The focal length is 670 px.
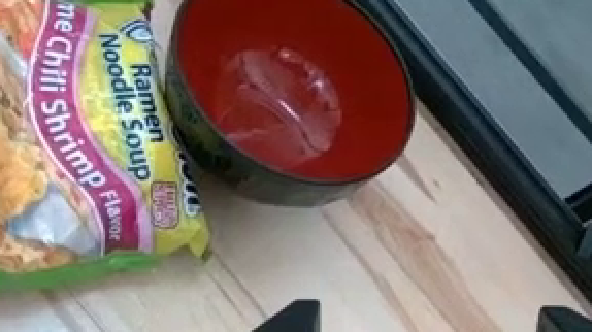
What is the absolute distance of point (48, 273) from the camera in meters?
0.263

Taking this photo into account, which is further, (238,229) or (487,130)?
(487,130)

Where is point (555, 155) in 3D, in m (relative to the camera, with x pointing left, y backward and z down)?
(-0.736, -1.840, -0.030)

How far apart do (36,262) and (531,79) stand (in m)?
1.906

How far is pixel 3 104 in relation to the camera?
0.273m

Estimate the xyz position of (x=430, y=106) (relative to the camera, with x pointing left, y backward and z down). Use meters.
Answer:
(-0.085, -0.421, -0.037)

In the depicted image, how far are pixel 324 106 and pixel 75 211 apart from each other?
0.129 m

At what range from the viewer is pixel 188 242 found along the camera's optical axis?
290mm

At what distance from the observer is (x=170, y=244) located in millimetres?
284

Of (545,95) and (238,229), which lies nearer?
(238,229)

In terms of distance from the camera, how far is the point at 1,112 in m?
0.272

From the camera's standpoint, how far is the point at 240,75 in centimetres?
32.3

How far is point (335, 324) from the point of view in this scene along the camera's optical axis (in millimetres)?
325

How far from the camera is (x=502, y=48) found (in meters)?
1.980

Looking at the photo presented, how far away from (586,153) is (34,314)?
1.888m

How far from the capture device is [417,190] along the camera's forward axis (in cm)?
38.9

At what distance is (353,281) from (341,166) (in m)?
0.067

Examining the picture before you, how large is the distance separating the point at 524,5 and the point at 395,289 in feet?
6.572

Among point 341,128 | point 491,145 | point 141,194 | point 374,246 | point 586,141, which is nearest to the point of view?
point 141,194

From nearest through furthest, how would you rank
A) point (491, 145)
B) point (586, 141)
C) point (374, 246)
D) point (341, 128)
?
point (341, 128)
point (374, 246)
point (491, 145)
point (586, 141)

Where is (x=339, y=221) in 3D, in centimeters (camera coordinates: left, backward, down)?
(-2.4, -35.6, 3.0)

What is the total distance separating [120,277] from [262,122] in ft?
0.305

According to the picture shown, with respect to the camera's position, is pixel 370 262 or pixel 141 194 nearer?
pixel 141 194
